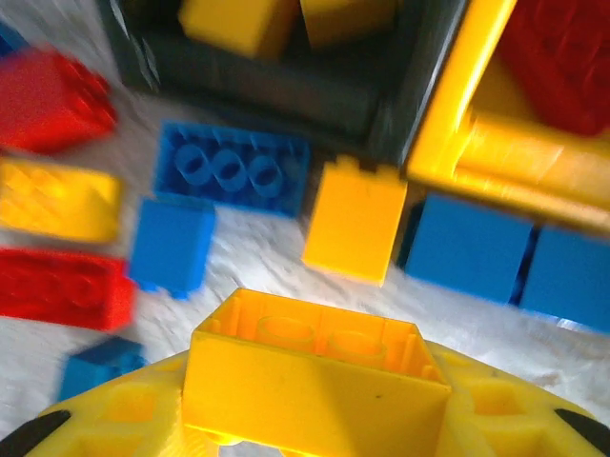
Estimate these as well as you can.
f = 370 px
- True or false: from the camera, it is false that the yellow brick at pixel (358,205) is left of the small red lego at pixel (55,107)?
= true
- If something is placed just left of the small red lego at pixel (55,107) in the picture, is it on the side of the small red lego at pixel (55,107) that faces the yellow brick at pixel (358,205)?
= no
